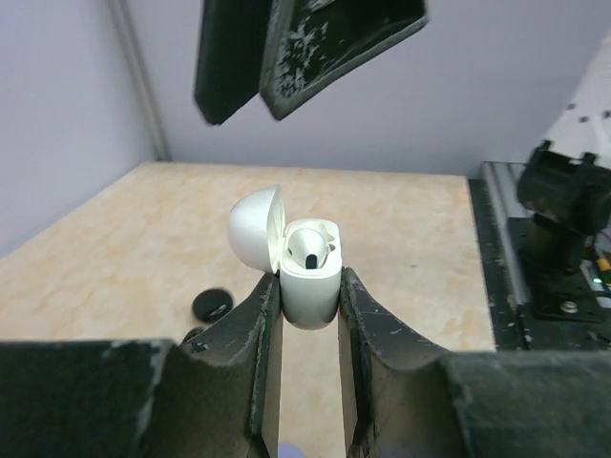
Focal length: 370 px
The black disc at <213, 305> appears at a camera distance of 43 centimeters.
The image puts the white charging case at <310, 303> at a depth of 12 centimeters.
Along the optical axis, pixel <317, 124> is offset behind pixel <453, 277> by 31 centimeters.
